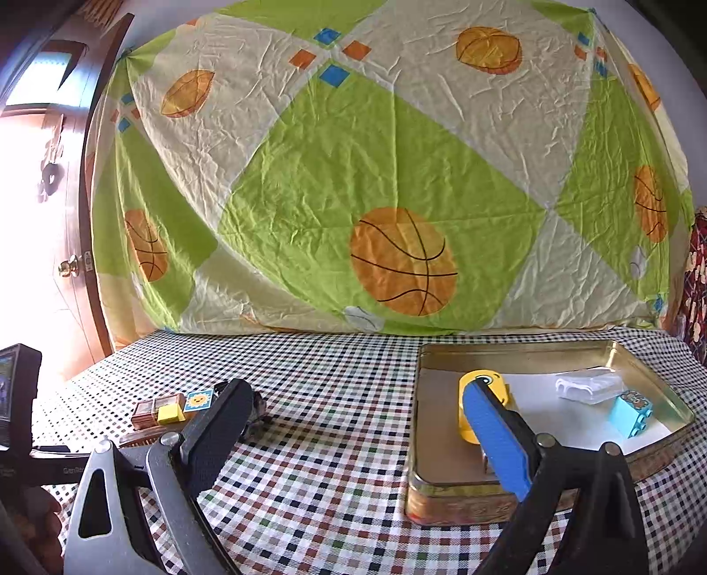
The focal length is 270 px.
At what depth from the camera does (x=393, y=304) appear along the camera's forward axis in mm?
400

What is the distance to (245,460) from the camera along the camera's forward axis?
0.660 feet

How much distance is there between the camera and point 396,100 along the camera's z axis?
31.4 centimetres

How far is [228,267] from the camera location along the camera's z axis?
44.6 centimetres

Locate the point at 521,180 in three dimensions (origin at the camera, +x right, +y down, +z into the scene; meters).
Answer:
(0.245, -0.185, 0.320)

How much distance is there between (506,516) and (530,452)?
12.0cm

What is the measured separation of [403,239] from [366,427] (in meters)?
0.251

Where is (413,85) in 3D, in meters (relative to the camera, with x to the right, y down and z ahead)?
(0.086, -0.328, 0.302)

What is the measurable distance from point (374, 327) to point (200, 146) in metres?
0.448

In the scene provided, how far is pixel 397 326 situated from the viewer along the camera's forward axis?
43.3 cm

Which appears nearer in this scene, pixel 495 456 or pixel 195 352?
pixel 495 456

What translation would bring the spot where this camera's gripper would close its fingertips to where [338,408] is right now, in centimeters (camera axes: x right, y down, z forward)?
(-2.1, 7.6, 15.0)

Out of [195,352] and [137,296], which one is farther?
[137,296]

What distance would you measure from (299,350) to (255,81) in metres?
0.469

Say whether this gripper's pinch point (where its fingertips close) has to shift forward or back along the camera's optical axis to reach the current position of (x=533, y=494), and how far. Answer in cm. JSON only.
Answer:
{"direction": "back", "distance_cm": 8.4}

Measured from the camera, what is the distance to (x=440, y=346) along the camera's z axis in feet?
0.989

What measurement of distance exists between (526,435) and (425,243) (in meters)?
0.329

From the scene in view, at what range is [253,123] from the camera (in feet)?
1.128

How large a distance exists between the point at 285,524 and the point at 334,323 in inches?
13.41

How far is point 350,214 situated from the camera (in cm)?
37.1

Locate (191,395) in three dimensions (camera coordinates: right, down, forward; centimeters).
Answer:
(-18.1, 9.9, 24.7)

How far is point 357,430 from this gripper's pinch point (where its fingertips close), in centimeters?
14.4

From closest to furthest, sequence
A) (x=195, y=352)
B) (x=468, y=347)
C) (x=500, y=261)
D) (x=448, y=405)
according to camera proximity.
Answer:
(x=448, y=405)
(x=468, y=347)
(x=500, y=261)
(x=195, y=352)

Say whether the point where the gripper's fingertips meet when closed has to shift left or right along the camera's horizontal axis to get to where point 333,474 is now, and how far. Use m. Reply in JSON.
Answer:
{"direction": "left", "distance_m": 0.020}

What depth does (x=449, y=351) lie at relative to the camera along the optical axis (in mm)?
298

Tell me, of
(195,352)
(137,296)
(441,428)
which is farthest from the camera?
(137,296)

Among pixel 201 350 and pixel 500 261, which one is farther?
pixel 201 350
